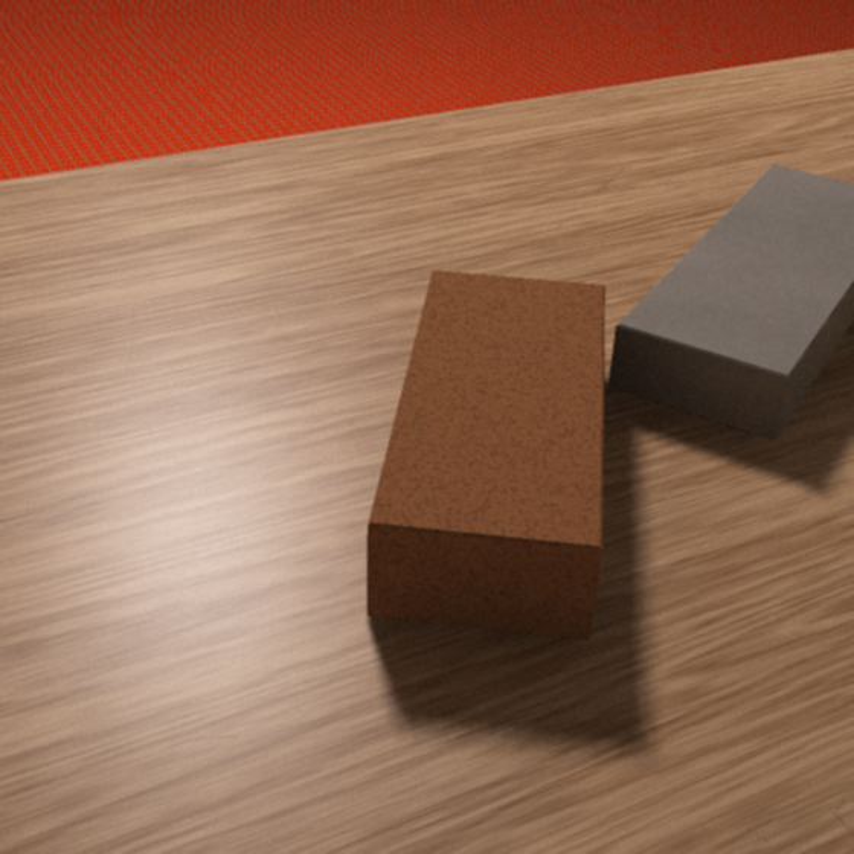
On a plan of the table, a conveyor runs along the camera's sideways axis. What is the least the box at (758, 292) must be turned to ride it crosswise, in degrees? 29
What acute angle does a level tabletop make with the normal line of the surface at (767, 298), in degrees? 90
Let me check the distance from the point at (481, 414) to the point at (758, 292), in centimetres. 13.8
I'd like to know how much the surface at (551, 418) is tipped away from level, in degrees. 0
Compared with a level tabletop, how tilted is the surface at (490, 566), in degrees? 90
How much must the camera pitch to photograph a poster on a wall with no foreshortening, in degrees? 34
